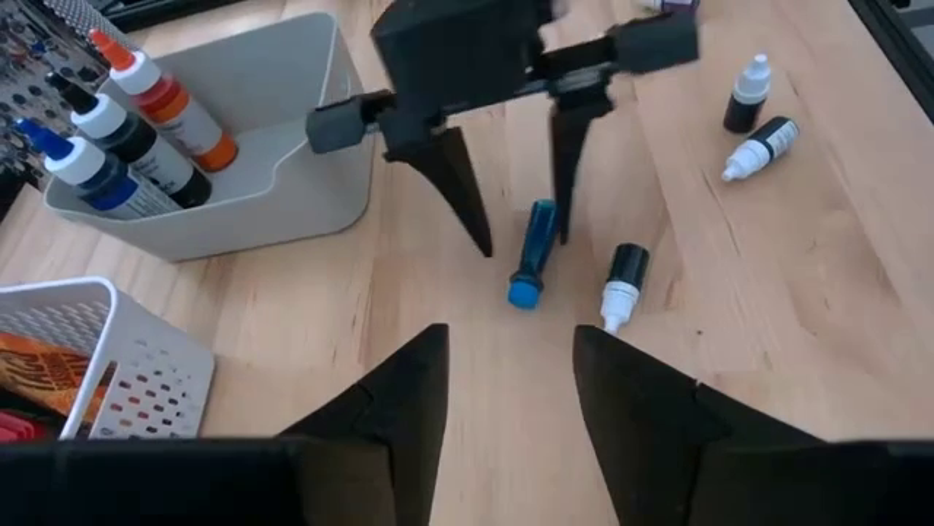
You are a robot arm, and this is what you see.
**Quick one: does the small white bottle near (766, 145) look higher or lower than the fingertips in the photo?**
The small white bottle near (766, 145) is higher in the photo.

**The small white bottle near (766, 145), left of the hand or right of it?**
Right, that's it.

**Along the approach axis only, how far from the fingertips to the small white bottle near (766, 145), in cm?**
Roughly 17.7cm ahead of the tips.

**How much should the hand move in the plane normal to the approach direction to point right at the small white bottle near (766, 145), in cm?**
Move 15.7cm right and 3.0cm up.

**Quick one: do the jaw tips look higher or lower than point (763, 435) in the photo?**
In the photo, the jaw tips appear higher than point (763, 435).

